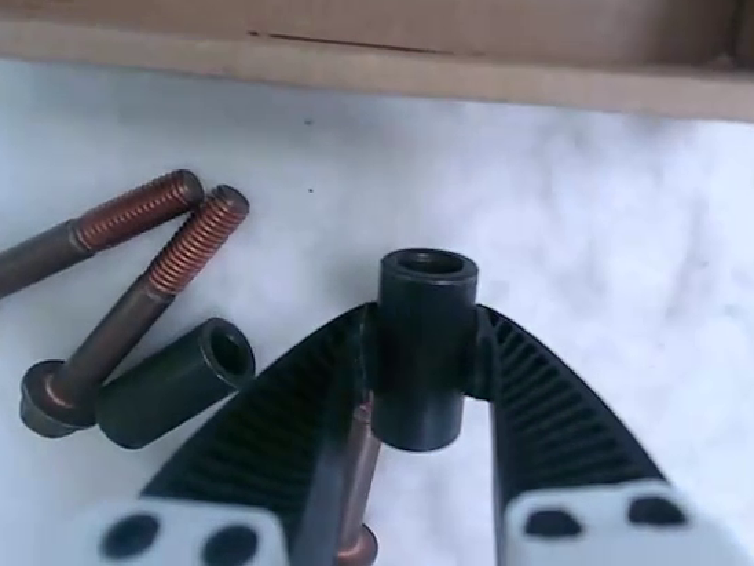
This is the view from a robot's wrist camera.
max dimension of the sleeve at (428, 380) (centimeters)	4.0
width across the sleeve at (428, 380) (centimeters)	1.9
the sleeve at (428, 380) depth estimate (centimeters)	12.0
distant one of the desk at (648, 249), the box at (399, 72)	desk
